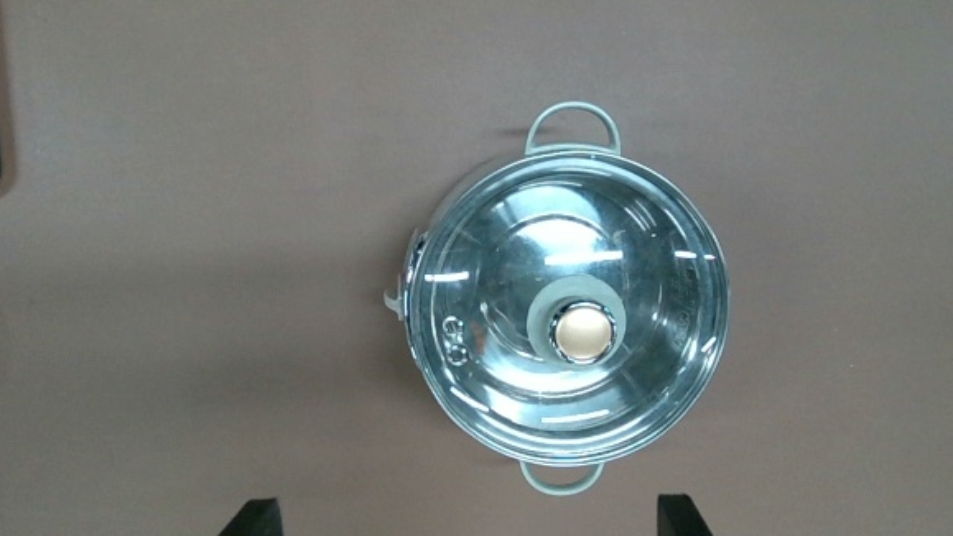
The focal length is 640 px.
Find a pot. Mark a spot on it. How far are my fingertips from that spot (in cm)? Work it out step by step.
Where the fingertips would meet: at (470, 507), depth ≈ 16.4 cm
Pot: at (562, 293), depth ≈ 43.5 cm
Forward = object depth - fingertip depth = 43.5 - 16.4 = 27.1 cm
Right of the fingertips ≈ 4.4 cm
Down from the fingertips ≈ -4.7 cm
Straight-line distance = √(forward² + right² + down²) = √(27.1² + 4.4² + (-4.7)²) = 27.9 cm
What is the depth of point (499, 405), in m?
0.529
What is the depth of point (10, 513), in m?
0.606
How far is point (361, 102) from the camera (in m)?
0.565
